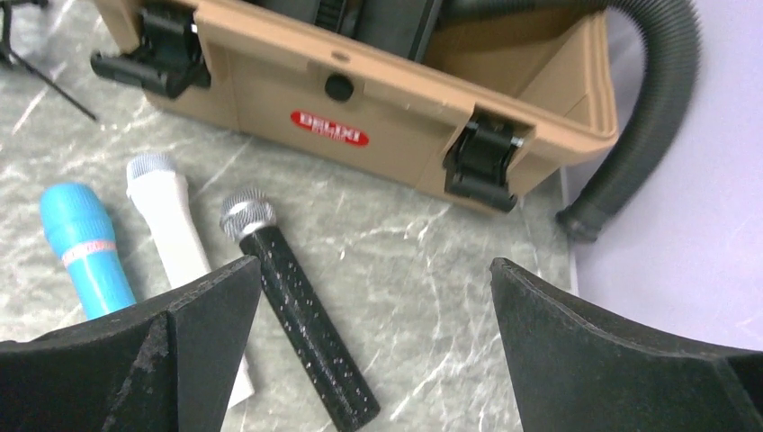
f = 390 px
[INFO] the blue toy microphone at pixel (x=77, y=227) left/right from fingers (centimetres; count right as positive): -24
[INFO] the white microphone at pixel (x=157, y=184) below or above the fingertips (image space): above
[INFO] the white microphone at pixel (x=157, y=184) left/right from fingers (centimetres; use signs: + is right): -20
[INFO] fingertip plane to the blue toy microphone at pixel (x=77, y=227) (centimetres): 11
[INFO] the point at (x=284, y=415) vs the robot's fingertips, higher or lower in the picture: lower
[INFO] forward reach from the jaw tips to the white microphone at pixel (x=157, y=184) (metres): 0.15
